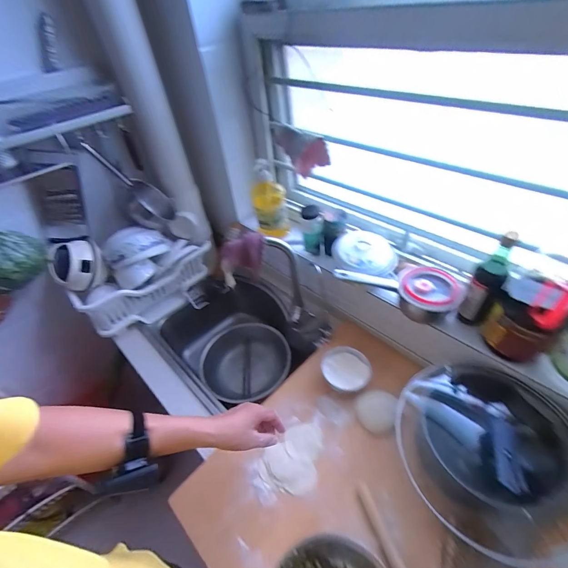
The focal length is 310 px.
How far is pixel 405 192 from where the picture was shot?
108.1 cm

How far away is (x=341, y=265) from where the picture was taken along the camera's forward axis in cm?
81.6

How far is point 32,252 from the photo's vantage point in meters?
0.849

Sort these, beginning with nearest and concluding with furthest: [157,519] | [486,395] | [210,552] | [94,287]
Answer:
[210,552]
[486,395]
[94,287]
[157,519]

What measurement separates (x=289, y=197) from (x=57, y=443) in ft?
2.964

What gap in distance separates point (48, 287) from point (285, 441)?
34.52 inches

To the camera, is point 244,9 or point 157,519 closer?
point 244,9

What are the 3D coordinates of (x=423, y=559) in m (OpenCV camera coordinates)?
(0.253, 0.499, 0.554)

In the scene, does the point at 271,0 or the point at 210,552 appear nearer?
the point at 210,552

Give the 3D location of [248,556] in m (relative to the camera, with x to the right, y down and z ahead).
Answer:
(-0.068, 0.527, 0.590)

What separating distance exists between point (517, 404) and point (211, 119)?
1059 mm

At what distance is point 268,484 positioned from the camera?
0.668 meters

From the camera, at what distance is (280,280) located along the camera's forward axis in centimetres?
106.3

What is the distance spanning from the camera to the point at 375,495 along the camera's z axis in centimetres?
62.3

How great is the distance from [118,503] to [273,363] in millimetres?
894

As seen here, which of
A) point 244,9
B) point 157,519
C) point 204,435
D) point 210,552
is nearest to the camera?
point 204,435

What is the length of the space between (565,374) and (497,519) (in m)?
0.303

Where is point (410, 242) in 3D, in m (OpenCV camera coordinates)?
(0.357, -0.117, 0.861)

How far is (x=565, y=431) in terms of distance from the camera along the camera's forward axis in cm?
59.2

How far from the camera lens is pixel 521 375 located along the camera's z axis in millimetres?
645

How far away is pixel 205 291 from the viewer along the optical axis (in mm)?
1146

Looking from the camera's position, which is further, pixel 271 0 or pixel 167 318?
pixel 167 318

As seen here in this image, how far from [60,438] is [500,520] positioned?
73.2 centimetres
